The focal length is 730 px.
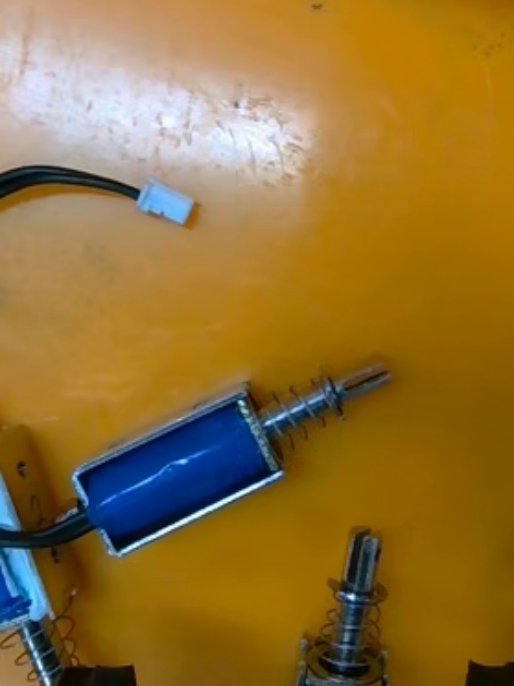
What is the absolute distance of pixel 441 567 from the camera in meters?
0.123

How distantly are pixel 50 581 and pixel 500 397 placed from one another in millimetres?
79

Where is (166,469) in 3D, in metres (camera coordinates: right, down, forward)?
(-0.014, 0.019, 0.113)

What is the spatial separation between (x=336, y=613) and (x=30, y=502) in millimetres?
54

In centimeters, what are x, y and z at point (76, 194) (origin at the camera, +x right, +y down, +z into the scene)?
(-3.0, -2.5, 12.3)

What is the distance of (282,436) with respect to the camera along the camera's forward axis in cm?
12.2

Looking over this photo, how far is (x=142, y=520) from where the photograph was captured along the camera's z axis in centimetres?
11.3

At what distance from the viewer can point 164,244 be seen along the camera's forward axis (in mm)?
122

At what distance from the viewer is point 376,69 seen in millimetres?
117

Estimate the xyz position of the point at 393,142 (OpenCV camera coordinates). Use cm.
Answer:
(2.2, -3.3, 11.7)

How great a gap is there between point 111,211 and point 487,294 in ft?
0.210

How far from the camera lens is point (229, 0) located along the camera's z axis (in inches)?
4.65

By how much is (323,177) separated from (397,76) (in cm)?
2.0

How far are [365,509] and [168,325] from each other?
0.046 metres

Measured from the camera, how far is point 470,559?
0.400ft

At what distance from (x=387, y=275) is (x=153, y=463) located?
1.90 inches

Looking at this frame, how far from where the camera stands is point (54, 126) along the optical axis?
12.2 centimetres

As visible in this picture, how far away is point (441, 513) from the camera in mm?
122
